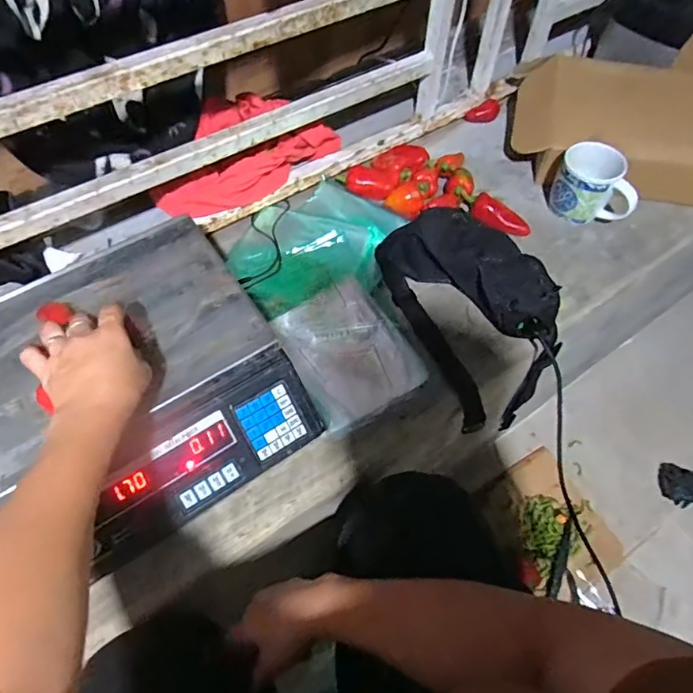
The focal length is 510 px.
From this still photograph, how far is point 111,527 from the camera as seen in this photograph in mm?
496

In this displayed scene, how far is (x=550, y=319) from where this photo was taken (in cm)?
62.7

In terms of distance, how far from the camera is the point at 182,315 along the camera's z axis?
0.529 metres

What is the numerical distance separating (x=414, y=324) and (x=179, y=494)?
340 mm

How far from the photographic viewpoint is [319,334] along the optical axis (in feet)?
1.970

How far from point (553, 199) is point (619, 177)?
0.302 ft

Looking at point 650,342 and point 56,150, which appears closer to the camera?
point 56,150

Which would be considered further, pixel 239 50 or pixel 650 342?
pixel 650 342

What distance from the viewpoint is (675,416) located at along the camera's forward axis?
1.038 m

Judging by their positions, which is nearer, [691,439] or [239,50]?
[239,50]

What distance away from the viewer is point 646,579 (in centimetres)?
90.9

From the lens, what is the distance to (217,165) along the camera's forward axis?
691mm

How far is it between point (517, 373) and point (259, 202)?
44.0cm

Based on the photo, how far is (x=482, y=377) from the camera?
634 mm

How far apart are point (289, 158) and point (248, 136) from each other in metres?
0.097

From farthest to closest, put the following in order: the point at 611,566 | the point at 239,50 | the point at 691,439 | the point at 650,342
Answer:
the point at 650,342, the point at 691,439, the point at 611,566, the point at 239,50

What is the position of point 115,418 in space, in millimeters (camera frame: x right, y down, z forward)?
(-175, 53, 383)

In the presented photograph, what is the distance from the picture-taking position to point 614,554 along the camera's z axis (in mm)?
929

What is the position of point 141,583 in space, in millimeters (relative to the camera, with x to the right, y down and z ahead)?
(-205, 235, 512)

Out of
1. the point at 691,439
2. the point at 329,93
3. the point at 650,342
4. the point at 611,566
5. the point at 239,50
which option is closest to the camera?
the point at 239,50

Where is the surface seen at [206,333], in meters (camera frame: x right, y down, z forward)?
(-0.144, -0.015, 0.521)

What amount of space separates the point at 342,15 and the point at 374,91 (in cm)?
12.4

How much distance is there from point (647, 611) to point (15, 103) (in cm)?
113.3
